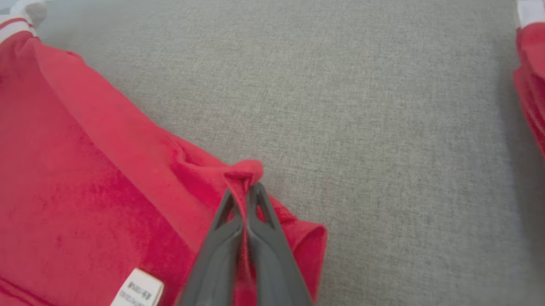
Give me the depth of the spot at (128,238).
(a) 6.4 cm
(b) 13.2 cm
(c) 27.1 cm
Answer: b
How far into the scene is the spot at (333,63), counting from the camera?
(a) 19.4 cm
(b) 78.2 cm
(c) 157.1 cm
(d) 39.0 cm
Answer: a
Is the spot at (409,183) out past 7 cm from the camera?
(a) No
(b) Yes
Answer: b
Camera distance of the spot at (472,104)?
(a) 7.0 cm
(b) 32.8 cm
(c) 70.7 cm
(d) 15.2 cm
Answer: d
